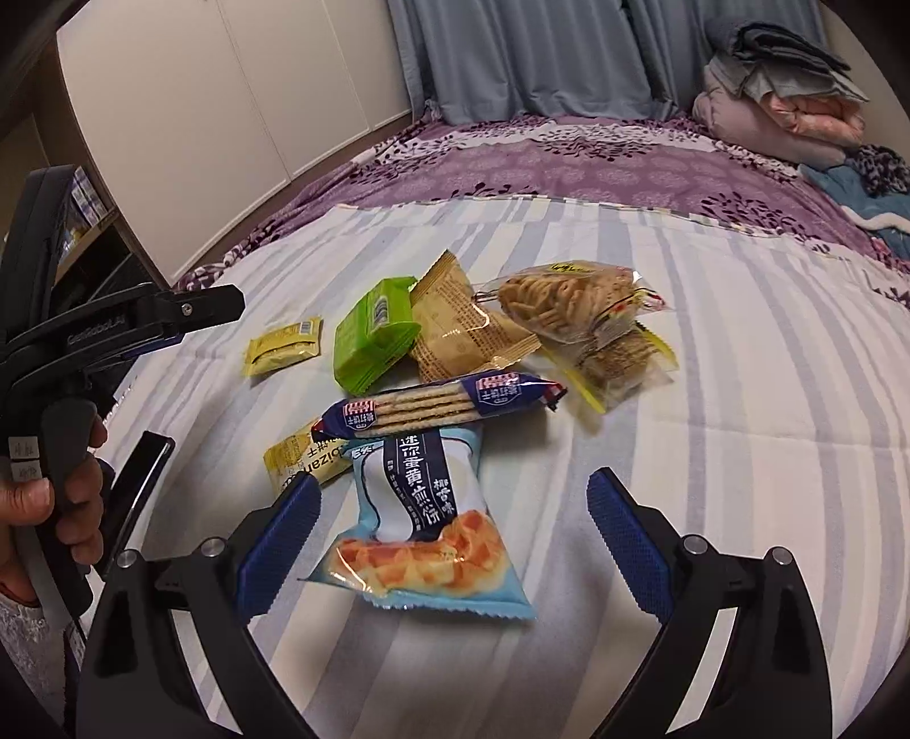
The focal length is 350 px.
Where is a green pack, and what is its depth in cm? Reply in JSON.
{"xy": [376, 336], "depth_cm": 20.3}
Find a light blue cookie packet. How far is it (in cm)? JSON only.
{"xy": [421, 529], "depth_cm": 13.1}
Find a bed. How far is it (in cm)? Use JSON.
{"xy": [740, 398], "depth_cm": 15.8}
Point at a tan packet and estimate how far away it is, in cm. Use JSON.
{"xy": [467, 336], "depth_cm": 19.8}
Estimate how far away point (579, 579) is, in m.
0.128
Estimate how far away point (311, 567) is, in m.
0.158
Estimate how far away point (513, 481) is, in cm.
16.8
